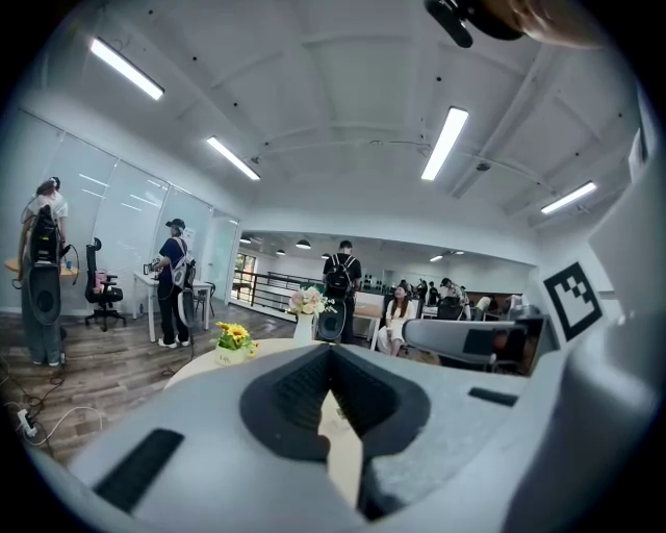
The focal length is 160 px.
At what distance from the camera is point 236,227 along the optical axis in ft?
11.95

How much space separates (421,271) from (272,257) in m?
4.61

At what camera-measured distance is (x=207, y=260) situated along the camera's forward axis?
2.99 m

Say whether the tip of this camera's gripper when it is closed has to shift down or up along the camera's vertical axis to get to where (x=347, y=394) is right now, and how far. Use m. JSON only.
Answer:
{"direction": "down", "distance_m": 0.028}

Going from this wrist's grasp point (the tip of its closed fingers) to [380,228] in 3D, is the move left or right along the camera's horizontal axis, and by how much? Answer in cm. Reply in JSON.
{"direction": "right", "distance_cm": 97.4}

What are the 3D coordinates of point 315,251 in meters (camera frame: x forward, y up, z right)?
(4.648, 0.452, -0.472)

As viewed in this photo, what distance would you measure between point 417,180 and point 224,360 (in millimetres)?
4053

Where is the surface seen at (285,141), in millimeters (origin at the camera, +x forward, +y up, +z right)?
(2517, 2450, -895)

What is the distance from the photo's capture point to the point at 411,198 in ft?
9.66

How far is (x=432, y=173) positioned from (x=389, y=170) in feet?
4.40

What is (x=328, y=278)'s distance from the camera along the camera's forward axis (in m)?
1.89

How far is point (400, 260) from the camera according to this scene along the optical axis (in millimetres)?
4225

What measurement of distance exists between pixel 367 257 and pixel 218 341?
13.831 feet

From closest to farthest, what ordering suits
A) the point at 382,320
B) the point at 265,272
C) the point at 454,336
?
the point at 454,336
the point at 382,320
the point at 265,272

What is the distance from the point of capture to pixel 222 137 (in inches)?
82.83

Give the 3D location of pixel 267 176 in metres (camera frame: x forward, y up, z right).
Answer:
(3.365, 2.197, -1.548)

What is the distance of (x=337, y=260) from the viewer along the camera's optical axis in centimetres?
192.2

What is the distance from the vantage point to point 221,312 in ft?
9.45

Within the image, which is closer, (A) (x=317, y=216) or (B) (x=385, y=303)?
(B) (x=385, y=303)

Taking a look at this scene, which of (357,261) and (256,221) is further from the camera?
(256,221)

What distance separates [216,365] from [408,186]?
3885 mm

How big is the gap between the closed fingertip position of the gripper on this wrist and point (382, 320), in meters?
2.69

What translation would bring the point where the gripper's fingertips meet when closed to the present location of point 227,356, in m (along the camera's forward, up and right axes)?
(0.394, -0.304, -0.420)

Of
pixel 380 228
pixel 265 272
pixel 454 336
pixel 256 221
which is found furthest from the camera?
pixel 265 272

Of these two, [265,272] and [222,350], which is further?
[265,272]

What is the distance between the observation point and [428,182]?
2.89 m

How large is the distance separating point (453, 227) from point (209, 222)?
16.897ft
